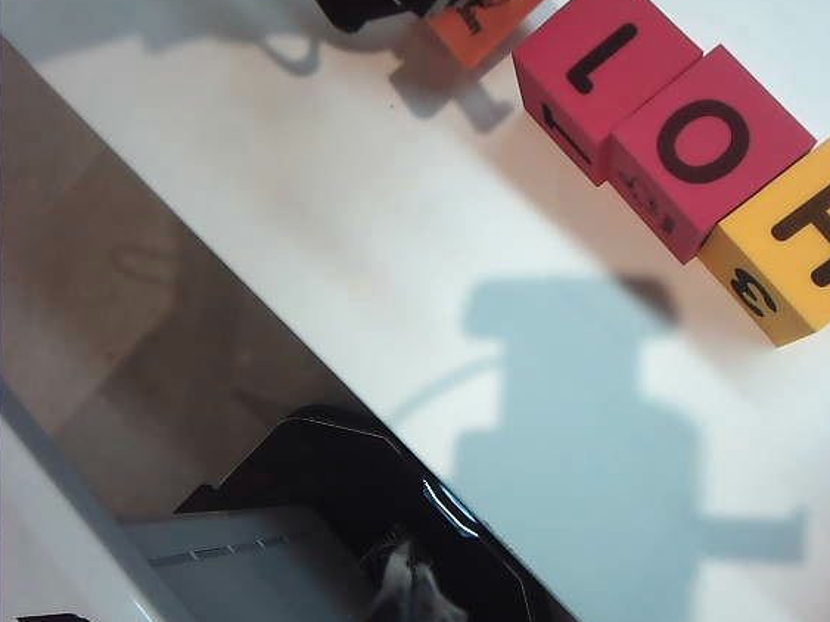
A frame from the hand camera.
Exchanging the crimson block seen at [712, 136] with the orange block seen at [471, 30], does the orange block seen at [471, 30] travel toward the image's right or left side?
right
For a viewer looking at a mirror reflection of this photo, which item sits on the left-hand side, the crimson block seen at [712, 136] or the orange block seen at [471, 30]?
the crimson block
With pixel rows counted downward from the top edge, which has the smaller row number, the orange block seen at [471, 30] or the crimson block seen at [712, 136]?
the orange block
